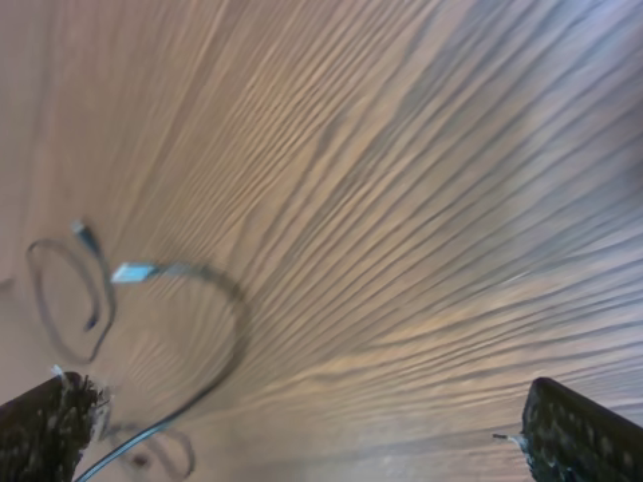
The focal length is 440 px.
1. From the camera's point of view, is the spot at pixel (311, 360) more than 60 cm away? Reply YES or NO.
NO
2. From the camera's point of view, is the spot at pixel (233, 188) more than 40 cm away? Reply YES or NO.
NO
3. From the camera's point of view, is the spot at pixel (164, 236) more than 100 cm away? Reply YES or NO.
NO
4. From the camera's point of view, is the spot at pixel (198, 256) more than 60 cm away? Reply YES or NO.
NO
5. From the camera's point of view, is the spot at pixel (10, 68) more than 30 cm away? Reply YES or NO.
YES
